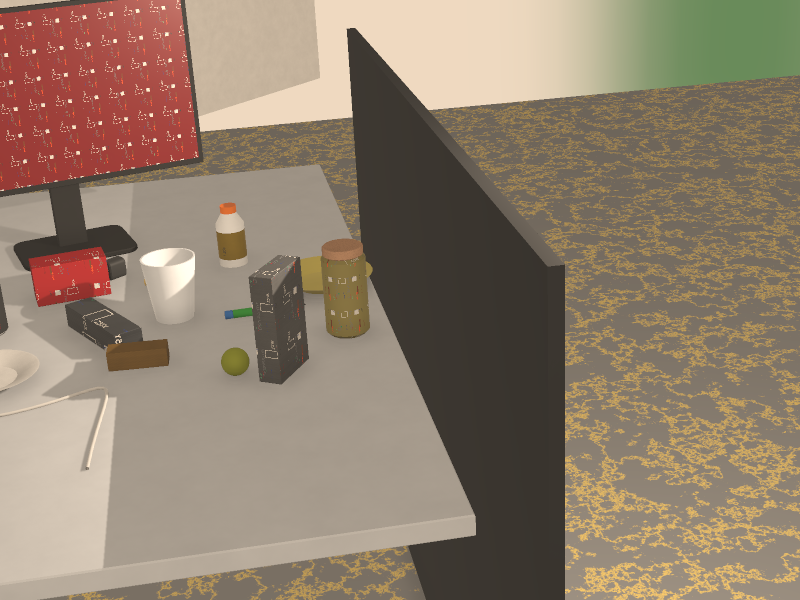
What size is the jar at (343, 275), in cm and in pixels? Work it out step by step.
True size ≈ 15.9 cm
Endpoints: (341, 239), (348, 338)
Size in the image = √((348 - 341)² + (338 - 239)²) = 99 px
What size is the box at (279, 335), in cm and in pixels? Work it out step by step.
True size ≈ 18.3 cm
Endpoints: (273, 258), (284, 381)
Size in the image = √((284 - 273)² + (381 - 258)²) = 123 px
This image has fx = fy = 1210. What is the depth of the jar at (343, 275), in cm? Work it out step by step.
Depth = focal length · true size / size in the image = 1210 · 15.9 / 99 = 194.3 cm
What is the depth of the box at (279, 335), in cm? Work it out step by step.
Depth = focal length · true size / size in the image = 1210 · 18.3 / 123 = 180.0 cm
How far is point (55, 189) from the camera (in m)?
2.356
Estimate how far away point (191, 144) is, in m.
2.437
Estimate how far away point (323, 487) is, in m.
1.523
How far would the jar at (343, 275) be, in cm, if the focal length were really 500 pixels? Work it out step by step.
Depth = focal length · true size / size in the image = 500 · 15.9 / 99 = 80.3 cm
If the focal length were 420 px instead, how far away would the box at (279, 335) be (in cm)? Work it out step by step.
Depth = focal length · true size / size in the image = 420 · 18.3 / 123 = 62.5 cm
